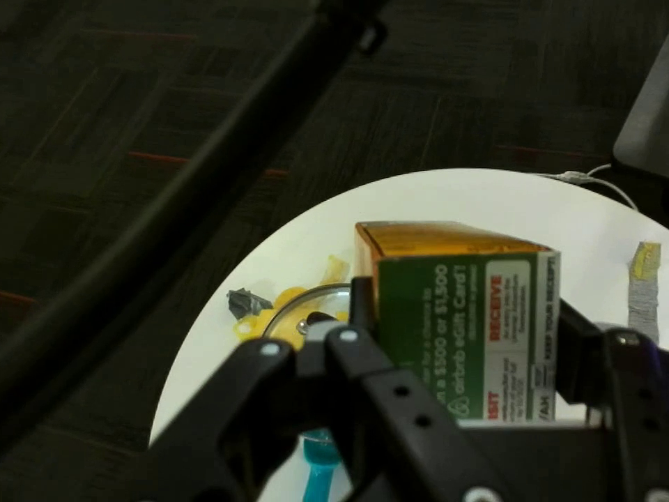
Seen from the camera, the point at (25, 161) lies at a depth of 6.3 feet.
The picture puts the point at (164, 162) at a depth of 5.9 feet.
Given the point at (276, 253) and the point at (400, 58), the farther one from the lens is the point at (400, 58).
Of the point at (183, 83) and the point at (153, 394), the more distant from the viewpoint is the point at (183, 83).
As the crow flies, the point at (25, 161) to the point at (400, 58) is 4.7 feet.
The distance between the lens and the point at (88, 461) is 4.2 feet.
